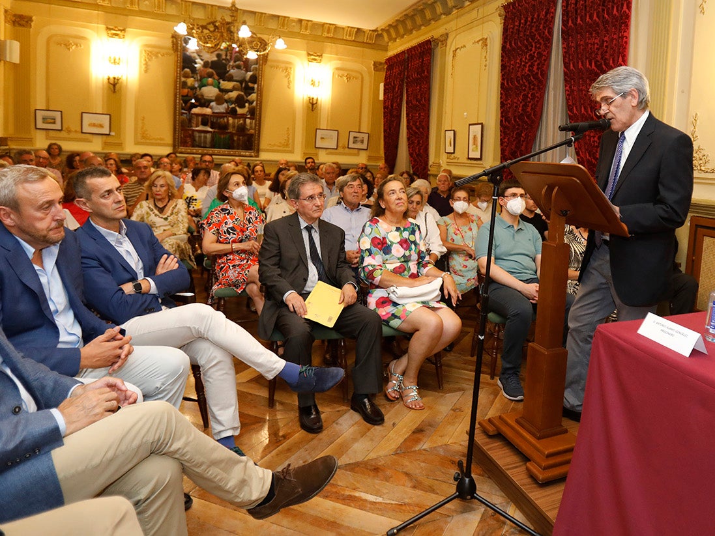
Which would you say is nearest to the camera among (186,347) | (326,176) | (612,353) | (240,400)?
(612,353)

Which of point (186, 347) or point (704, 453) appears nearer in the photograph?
point (704, 453)

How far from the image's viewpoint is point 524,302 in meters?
3.67

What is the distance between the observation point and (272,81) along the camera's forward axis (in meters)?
10.3

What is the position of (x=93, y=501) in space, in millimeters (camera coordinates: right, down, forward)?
(-635, 562, 1306)

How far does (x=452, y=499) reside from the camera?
7.54 ft

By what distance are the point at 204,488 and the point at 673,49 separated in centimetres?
473

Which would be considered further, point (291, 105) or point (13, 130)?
point (291, 105)

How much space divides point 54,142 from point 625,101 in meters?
8.71

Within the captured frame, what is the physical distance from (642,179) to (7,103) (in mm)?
9399

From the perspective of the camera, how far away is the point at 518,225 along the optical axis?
4.07 m

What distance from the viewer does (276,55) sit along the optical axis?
33.7ft

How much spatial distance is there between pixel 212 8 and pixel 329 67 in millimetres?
2369

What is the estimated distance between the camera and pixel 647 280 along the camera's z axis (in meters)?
2.71

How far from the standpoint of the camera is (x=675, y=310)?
426 centimetres

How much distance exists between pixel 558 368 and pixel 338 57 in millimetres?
9476

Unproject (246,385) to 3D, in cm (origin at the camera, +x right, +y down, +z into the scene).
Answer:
(-73, 77, 361)

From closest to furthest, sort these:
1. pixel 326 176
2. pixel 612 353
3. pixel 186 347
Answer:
pixel 612 353 → pixel 186 347 → pixel 326 176

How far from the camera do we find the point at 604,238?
289cm

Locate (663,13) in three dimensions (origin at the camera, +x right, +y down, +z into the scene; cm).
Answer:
(245, -205, 465)

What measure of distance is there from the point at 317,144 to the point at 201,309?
8659 millimetres

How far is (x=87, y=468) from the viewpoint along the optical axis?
149 centimetres

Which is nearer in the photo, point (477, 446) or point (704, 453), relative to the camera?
point (704, 453)
